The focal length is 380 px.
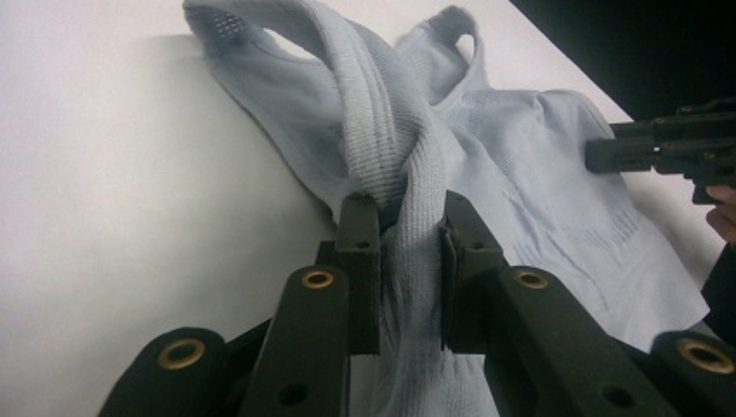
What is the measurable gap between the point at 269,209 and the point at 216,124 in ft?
0.190

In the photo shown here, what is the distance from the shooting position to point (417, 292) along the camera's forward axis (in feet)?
0.297

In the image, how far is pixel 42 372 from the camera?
12.2 centimetres

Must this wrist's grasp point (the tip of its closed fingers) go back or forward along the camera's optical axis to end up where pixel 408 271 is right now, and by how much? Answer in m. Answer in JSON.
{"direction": "back", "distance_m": 0.020}

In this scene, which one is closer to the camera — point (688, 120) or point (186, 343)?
point (186, 343)

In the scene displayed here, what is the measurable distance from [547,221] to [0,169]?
27.6cm

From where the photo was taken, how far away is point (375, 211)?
9.7 cm

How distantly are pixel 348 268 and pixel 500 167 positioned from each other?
189 mm

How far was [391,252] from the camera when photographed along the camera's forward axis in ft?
0.309

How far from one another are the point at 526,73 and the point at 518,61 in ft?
0.060

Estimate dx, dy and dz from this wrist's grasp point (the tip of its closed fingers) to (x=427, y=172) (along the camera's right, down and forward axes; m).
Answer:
(0.006, -0.011, -0.013)

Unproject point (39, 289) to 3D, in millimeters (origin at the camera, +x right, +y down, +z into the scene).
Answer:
(-117, 28, 133)

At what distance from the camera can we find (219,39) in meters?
0.208

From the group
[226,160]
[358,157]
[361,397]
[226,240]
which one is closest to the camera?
[358,157]

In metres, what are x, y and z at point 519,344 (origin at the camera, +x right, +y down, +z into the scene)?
(0.024, 0.022, 0.060)

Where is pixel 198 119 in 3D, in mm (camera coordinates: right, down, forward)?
(-89, -48, 198)

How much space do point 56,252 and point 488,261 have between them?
0.511 feet

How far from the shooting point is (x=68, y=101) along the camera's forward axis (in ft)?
0.576

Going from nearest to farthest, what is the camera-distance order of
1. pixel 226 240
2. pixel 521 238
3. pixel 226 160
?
pixel 226 240 → pixel 226 160 → pixel 521 238

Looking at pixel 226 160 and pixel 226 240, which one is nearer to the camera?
pixel 226 240

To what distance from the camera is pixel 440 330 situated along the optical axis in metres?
0.091

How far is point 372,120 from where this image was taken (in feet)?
0.356

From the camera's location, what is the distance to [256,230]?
17.7 centimetres

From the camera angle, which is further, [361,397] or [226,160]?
[226,160]

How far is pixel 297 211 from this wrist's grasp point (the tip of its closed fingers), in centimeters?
9.2

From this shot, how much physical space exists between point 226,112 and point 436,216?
0.158 m

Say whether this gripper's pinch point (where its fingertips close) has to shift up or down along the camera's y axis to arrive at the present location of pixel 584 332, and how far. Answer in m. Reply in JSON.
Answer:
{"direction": "down", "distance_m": 0.017}
